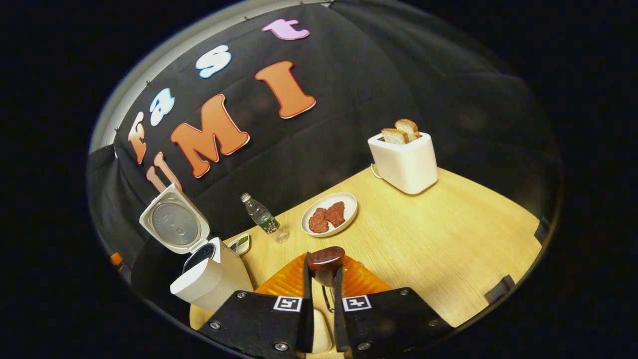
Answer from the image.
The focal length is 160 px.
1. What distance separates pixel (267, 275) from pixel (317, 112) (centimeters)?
69.0
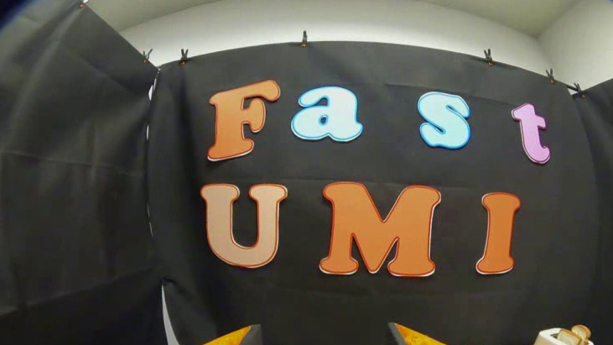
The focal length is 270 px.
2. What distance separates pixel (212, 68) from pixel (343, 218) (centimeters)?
86.9
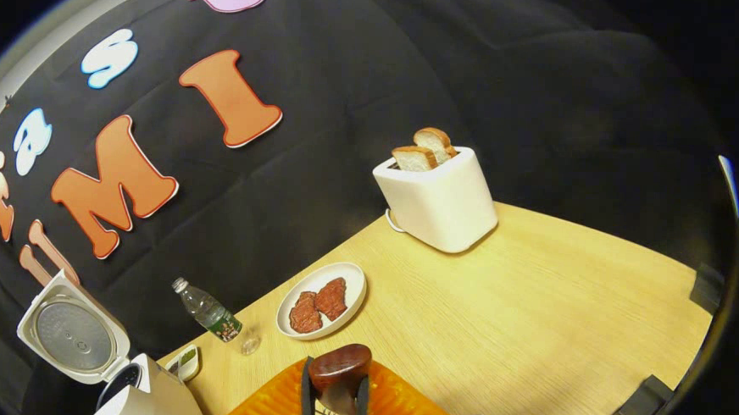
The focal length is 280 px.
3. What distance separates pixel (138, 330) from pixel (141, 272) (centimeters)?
26.5
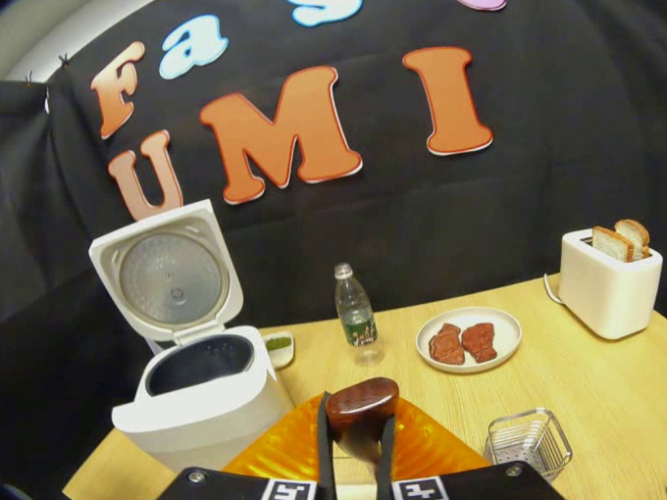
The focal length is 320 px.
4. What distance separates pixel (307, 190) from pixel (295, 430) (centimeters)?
68.1
